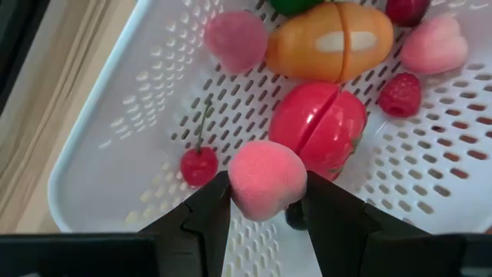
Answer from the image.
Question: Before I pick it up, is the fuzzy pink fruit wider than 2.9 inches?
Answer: No

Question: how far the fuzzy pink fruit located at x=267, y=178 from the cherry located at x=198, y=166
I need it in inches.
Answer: 3.1 inches

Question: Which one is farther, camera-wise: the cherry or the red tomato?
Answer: The cherry

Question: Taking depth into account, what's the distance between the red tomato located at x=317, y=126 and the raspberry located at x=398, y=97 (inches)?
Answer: 2.7 inches

